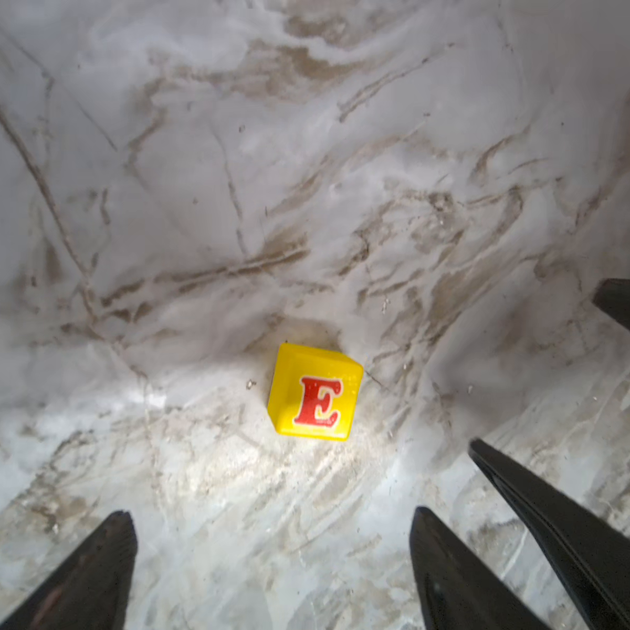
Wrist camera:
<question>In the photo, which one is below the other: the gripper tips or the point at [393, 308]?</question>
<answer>The gripper tips</answer>
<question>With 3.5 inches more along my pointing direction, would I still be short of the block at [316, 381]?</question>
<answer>No</answer>
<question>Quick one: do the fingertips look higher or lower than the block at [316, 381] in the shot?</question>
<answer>Lower</answer>
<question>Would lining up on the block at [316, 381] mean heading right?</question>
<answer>Yes</answer>
